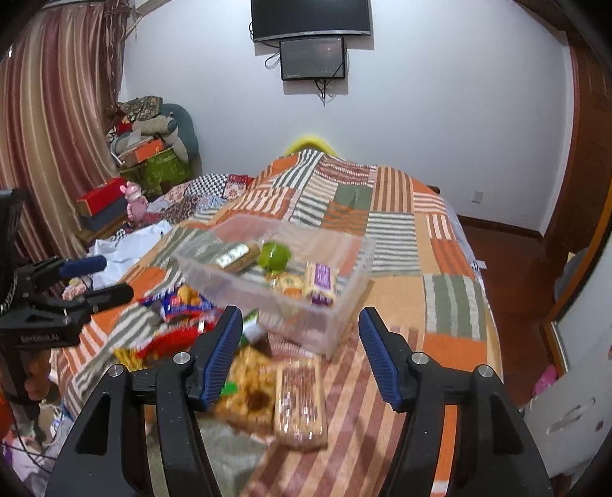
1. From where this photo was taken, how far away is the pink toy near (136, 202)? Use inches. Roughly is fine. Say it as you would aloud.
Thirty-six inches.
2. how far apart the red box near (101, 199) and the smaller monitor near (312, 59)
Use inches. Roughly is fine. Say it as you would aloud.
Fifty-four inches.
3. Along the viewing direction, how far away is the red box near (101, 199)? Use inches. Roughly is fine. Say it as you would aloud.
Thirty-two inches.
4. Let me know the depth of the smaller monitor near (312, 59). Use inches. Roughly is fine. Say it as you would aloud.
Forty-three inches.
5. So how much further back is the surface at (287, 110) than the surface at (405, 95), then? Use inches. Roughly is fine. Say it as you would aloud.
Nine inches.
